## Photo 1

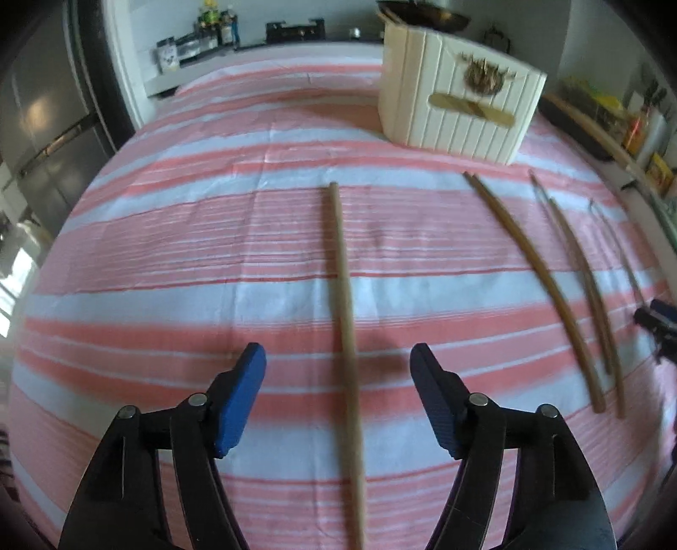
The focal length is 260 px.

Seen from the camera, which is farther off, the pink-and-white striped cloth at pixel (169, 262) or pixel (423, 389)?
Probably the pink-and-white striped cloth at pixel (169, 262).
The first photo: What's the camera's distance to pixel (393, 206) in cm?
About 18.3 cm from the camera.
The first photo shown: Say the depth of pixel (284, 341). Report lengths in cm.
I'd say 12.9 cm.
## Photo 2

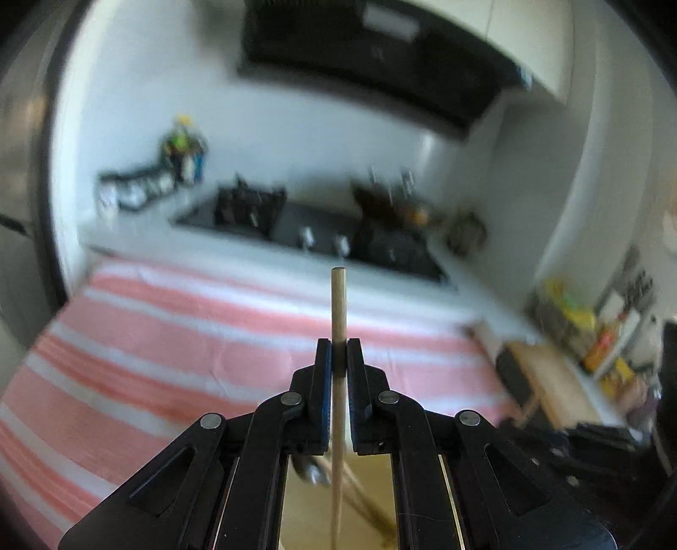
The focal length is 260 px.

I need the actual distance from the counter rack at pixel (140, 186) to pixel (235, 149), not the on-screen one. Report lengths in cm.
Straight line: 44.4 cm.
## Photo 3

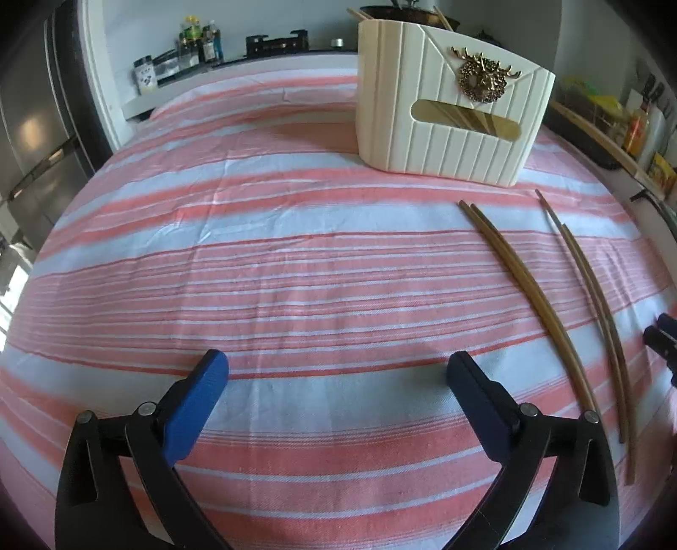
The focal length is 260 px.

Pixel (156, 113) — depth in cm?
It's roughly 38.8 cm from the lens.
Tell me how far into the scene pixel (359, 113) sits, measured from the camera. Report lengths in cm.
Pixel (359, 113) sits about 20.1 cm away.
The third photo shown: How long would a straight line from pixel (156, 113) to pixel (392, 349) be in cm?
Estimated: 64.7 cm.
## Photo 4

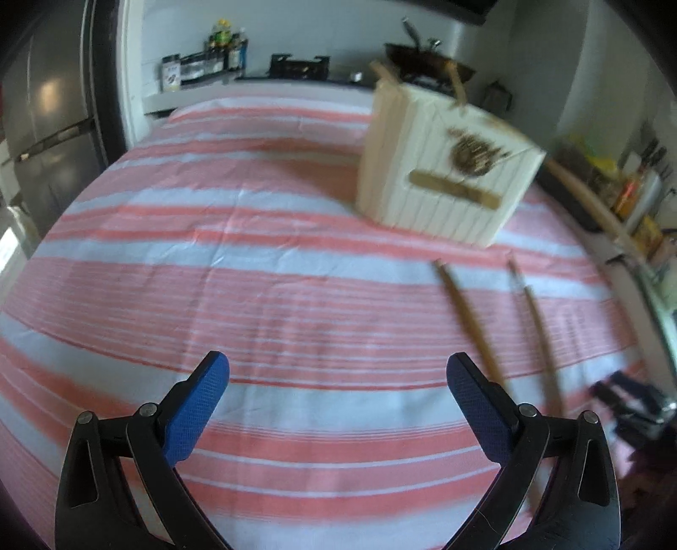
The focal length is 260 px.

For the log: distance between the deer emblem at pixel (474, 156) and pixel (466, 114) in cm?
Roughly 3.7 cm in a straight line.
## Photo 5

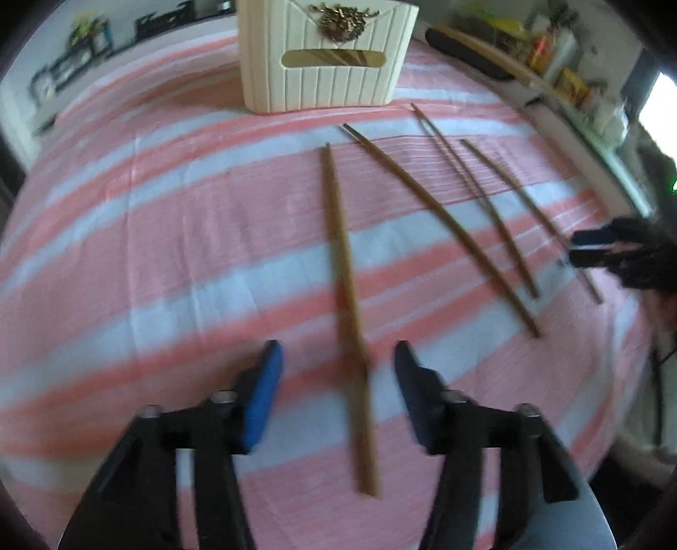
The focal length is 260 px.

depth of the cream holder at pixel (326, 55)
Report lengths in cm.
The depth is 16.3 cm.
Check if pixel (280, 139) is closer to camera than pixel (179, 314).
nope
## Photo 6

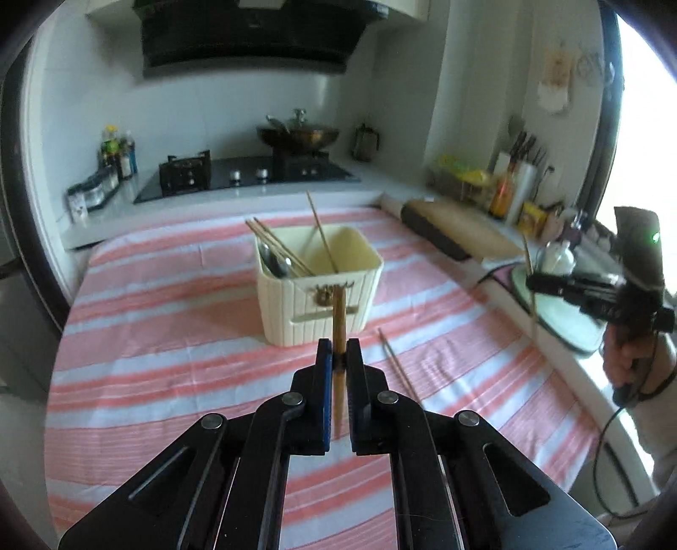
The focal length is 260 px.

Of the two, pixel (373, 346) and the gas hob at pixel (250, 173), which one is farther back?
The gas hob at pixel (250, 173) is farther.
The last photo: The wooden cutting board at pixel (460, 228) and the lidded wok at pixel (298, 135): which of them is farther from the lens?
The lidded wok is the more distant one.
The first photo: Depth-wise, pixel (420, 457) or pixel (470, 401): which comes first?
Pretty sure it's pixel (470, 401).
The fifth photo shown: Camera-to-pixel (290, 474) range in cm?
About 10.1 cm.
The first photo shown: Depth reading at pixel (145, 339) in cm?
About 12.4 cm.
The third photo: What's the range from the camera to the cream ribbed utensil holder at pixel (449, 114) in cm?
The depth is 15.1 cm.
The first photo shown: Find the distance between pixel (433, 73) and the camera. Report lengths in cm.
The camera is 16.2 cm from pixel (433, 73).
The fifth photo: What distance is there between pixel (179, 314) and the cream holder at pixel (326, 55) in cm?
About 23.0 cm, straight-line.
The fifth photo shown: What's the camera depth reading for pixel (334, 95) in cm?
Approximately 20.8 cm.
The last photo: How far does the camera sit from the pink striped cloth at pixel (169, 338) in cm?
33.7 cm or so.
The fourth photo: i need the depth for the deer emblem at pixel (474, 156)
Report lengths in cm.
Roughly 17.3 cm from the viewpoint.
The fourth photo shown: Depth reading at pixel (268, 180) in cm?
I'd estimate 27.0 cm.
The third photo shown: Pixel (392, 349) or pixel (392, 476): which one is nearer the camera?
Pixel (392, 476) is the nearer one.
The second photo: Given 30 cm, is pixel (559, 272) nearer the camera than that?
nope
